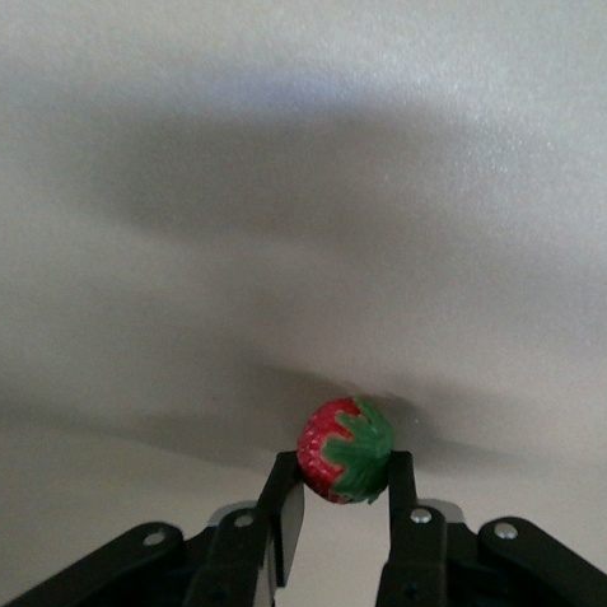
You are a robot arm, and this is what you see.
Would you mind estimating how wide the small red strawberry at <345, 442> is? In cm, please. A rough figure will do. 3 cm.
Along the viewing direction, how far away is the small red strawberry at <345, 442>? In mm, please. 140 mm.
